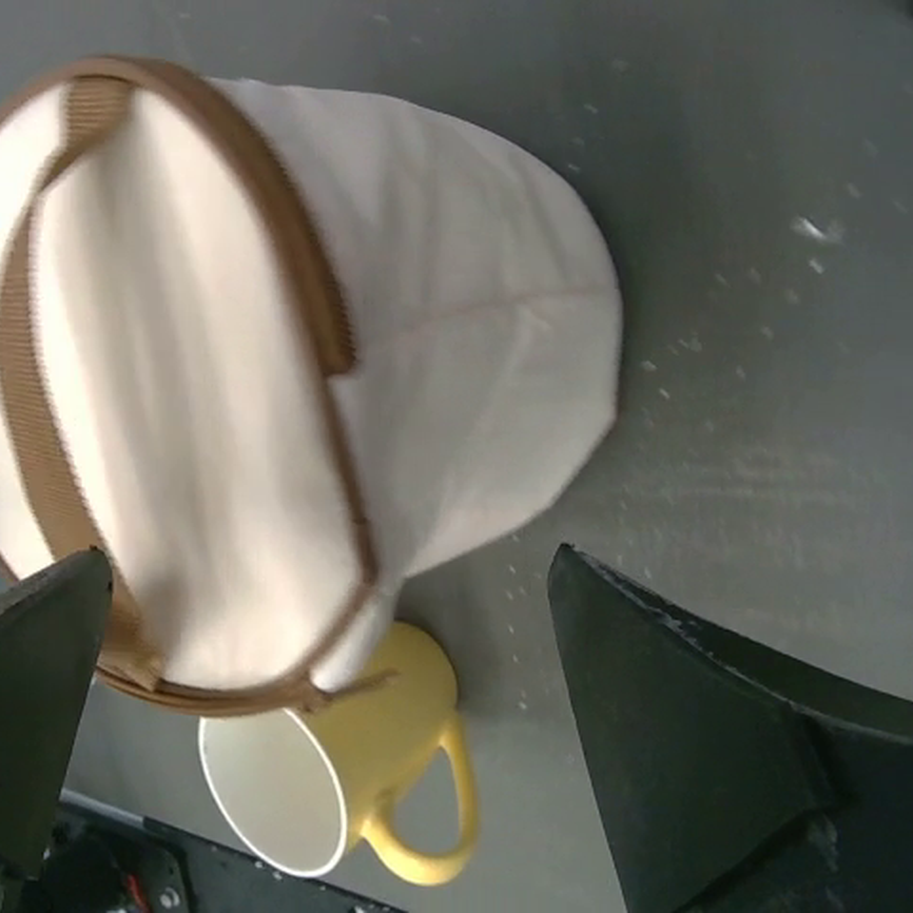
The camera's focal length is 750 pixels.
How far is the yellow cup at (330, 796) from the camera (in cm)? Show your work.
Actual size ≈ 10.4 cm
Edge pixels: (244, 840), (462, 732)
Size in pixels = √((462 − 244)² + (840 − 732)²) = 243 px
Depth = focal length × actual size / size in pixels = 750 × 10.4 / 243 = 32.1 cm
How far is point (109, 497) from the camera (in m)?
0.179
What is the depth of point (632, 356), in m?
0.277
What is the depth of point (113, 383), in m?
0.169
